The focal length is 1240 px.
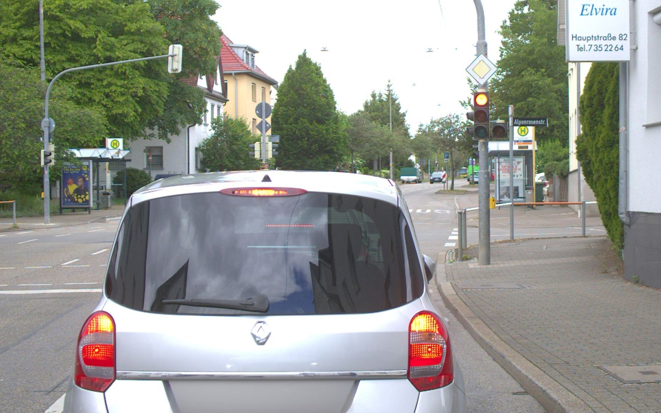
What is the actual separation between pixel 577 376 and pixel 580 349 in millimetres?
1632

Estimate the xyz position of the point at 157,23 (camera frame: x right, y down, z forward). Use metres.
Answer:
(-8.77, -9.21, 62.84)

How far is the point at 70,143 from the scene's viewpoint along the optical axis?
5083 cm

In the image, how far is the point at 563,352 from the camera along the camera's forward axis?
10473 mm

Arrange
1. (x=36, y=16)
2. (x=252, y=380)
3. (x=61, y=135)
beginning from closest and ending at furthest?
(x=252, y=380), (x=61, y=135), (x=36, y=16)

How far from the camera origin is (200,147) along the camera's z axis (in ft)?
260

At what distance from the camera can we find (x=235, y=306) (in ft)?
15.6

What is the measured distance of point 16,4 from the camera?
64849 mm

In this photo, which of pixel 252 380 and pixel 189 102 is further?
pixel 189 102

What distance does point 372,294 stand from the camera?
492cm

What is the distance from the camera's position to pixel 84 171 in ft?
175

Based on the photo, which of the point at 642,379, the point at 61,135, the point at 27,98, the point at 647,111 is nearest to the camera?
the point at 642,379

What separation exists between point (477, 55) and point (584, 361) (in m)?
12.0

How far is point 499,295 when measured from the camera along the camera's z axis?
15.5m

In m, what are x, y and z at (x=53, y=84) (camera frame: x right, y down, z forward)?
(-11.84, -5.20, 53.03)

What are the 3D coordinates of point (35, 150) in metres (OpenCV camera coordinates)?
(-11.56, -2.18, 48.57)

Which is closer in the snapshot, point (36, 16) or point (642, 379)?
point (642, 379)

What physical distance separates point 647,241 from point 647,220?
302 millimetres

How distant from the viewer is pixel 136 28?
63.4 metres

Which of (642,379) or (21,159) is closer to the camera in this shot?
(642,379)

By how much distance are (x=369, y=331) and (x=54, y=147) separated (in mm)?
45065

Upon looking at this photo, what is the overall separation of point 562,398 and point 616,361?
67.1 inches

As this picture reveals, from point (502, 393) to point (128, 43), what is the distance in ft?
182
